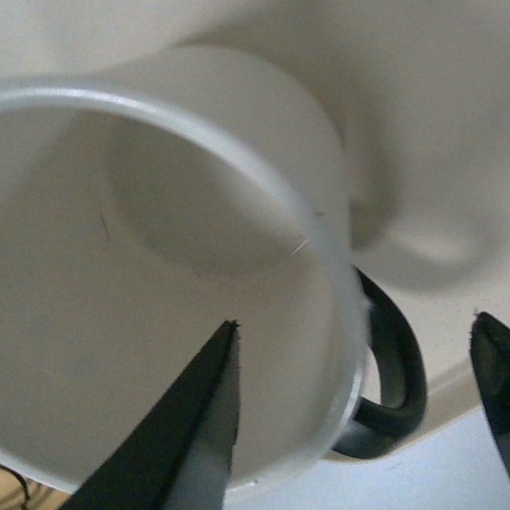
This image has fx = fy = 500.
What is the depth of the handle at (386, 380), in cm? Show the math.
Actual size ≈ 3.6 cm
Edge pixels: (375, 457), (397, 307)
Apparent size = √((397 − 375)² + (457 − 307)²) = 152 px
Depth = focal length × actual size ÷ apparent size = 500 × 3.6 ÷ 152 = 11.8 cm
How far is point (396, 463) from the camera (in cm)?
21.5
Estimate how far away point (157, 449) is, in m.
0.066
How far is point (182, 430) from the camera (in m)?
0.069
